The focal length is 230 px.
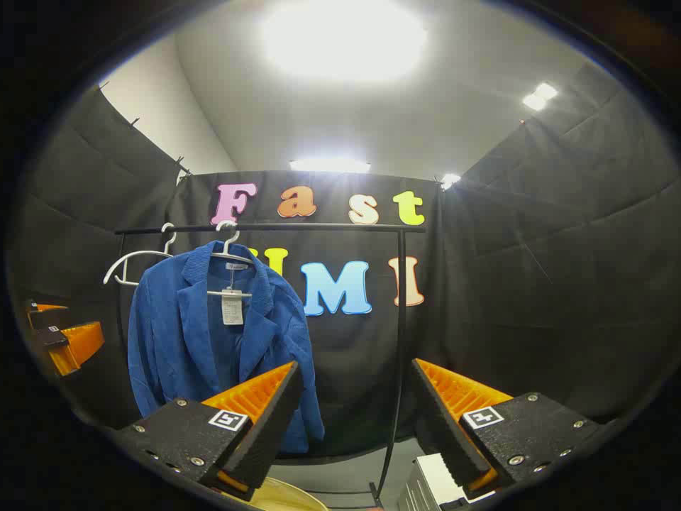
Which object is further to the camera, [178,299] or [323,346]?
[323,346]

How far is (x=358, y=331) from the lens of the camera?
1.069 m

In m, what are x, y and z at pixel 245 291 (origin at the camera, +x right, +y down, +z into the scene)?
(-0.233, 0.097, 0.513)

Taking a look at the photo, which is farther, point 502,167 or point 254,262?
point 502,167

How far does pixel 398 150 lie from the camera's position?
8.569 ft

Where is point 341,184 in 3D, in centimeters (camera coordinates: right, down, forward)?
(0.2, -51.6, 138.8)

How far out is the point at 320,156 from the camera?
2.790 meters

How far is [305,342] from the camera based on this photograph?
535 mm

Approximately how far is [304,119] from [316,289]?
2167 mm

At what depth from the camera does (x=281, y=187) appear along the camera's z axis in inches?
53.06

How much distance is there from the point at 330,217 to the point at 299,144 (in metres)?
1.892

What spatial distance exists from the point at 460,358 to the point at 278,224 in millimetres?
1011

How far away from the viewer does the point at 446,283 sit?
107.5 cm

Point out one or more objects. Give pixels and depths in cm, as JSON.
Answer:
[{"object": "jacket", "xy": [184, 341], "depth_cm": 36.0}]

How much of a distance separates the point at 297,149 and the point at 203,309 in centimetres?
282.2

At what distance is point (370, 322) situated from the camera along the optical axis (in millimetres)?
1083

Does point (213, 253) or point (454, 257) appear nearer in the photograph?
point (213, 253)

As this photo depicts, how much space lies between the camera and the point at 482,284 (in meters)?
0.864
